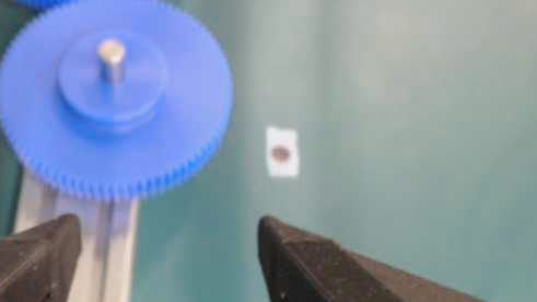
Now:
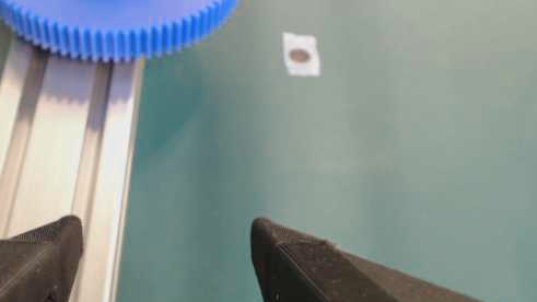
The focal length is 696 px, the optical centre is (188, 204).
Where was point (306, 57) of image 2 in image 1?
[287, 155]
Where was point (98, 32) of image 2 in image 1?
[101, 183]
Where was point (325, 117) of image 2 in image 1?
[299, 223]
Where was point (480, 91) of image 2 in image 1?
[439, 190]
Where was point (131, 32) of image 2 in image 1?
[130, 182]
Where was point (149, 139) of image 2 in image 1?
[146, 249]
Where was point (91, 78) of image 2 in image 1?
[96, 208]
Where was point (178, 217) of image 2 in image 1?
out of view
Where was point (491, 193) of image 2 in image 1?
hidden
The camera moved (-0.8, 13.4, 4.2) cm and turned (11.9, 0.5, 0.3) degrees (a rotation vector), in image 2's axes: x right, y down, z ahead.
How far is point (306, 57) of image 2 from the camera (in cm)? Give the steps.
Same point in image 1: (287, 155)
Lens distortion: small
With the camera's turn undone = (287, 155) rotated by (-11.9, -0.5, -0.3) degrees = (282, 300)
Parallax in y = 300 - 57 = 243 px
Pixels from centre = 300 - 204 = 96 px
Depth = (focal length * move down - pixels from centre * move ahead) / parallax = (696 * 13.4 - 96 * 4.2) / 243 = (9326.4 - 403.2) / 243 = 8923.2 / 243 = 36.7 cm
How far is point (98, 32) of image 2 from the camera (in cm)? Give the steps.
Same point in image 1: (101, 183)
Lens distortion: small
With the camera's turn undone = (101, 183) rotated by (-11.9, -0.5, -0.3) degrees = (94, 329)
Parallax in y = 329 - 32 = 297 px
Pixels from centre = 329 - 204 = 125 px
Depth = (focal length * move down - pixels from centre * move ahead) / parallax = (696 * 13.4 - 125 * 4.2) / 297 = (9326.4 - 525) / 297 = 8801.4 / 297 = 29.6 cm
